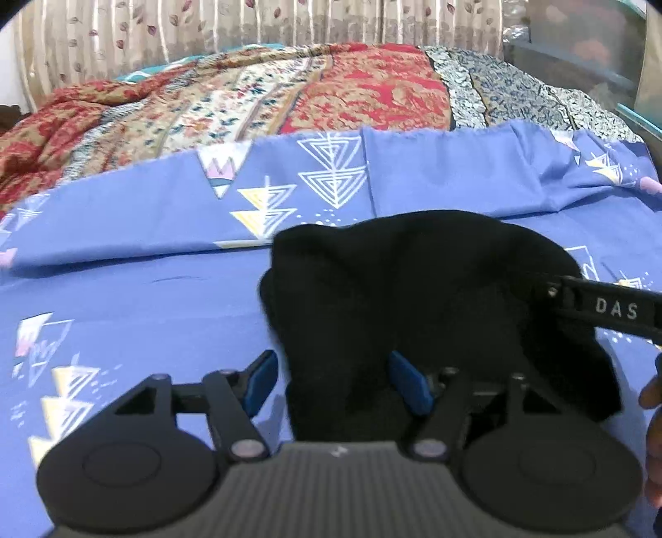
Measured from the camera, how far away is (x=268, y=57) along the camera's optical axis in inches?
23.14

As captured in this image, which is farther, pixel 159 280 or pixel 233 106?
pixel 233 106

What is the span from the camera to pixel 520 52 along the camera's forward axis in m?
0.74

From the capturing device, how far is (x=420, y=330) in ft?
0.54

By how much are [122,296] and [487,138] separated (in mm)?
492

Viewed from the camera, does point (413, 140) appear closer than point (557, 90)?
Yes

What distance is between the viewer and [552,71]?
2.084 feet

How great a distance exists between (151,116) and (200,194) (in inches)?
9.05

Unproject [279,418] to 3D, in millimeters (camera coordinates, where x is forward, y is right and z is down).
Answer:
(187, -39, 88)

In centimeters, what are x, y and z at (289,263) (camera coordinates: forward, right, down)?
(18.8, -3.1, -1.3)

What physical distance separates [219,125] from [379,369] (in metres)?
0.38

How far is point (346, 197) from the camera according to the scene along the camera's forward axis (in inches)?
13.05

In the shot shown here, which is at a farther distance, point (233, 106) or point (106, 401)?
point (233, 106)

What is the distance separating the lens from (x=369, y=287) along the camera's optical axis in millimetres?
177

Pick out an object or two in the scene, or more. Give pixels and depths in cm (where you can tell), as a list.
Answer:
- beige leaf-print curtain (206, 25)
- blue bedsheet (123, 298): 26.6 cm

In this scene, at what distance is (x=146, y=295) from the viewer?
268mm

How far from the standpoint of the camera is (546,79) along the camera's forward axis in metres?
0.68

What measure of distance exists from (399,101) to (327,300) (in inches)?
14.17
